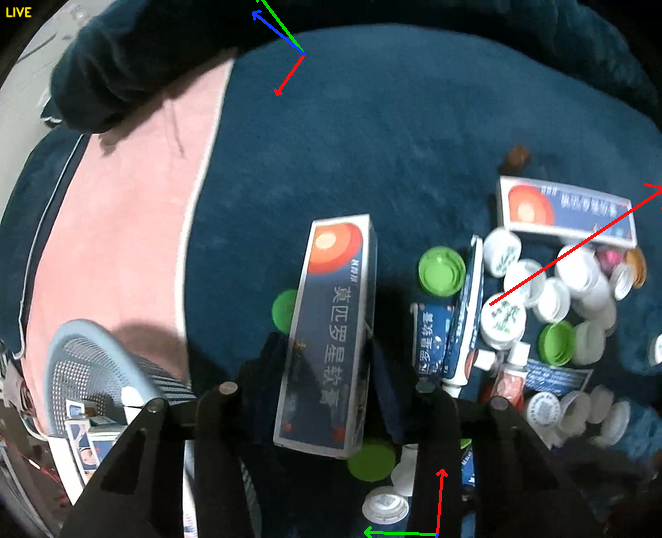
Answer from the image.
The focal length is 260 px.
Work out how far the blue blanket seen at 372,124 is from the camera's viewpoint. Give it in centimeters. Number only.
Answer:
19.2
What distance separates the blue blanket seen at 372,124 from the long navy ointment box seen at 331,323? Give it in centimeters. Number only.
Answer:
17.6
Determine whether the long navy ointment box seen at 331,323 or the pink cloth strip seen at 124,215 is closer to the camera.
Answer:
long navy ointment box
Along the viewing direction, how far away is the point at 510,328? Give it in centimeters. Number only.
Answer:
11.4
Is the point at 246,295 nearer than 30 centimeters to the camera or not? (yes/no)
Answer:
Yes
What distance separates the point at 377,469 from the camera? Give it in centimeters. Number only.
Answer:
11.8
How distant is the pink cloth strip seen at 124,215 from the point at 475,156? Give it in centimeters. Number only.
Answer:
36.9
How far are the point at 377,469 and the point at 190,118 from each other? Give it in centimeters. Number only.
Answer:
40.1
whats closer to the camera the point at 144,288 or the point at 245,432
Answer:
point at 245,432
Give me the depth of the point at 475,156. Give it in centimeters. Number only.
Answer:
16.8
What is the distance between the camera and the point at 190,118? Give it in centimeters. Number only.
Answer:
24.3
